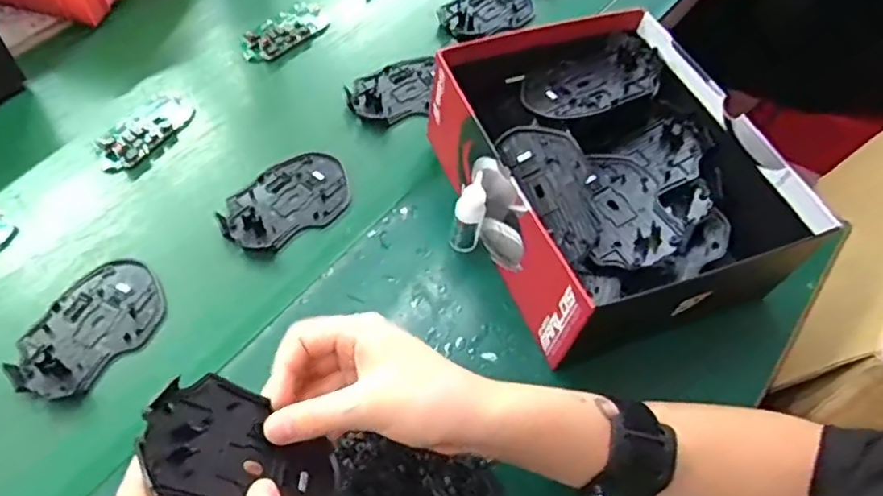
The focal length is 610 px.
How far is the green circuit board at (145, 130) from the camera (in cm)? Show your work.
Opposite edges: (102, 168), (192, 104)
Actual size ≈ 9.7 cm
Size in pixels = √((192 − 102)² + (168 − 104)²) = 110 px
Distance from the camera = focal length × actual size / size in pixels = 610 × 9.7 / 110 = 53.8 cm
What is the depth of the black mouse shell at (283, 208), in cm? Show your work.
Opposite edges: (222, 233), (345, 172)
Actual size ≈ 11.3 cm
Size in pixels = √((345 − 222)² + (233 − 172)²) = 137 px
Distance from the camera = focal length × actual size / size in pixels = 610 × 11.3 / 137 = 50.3 cm
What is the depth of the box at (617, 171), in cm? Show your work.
Opposite edges: (535, 25), (691, 320)
Actual size ≈ 25.5 cm
Size in pixels = √((691 − 535)² + (320 − 25)²) = 334 px
Distance from the camera = focal length × actual size / size in pixels = 610 × 25.5 / 334 = 46.6 cm
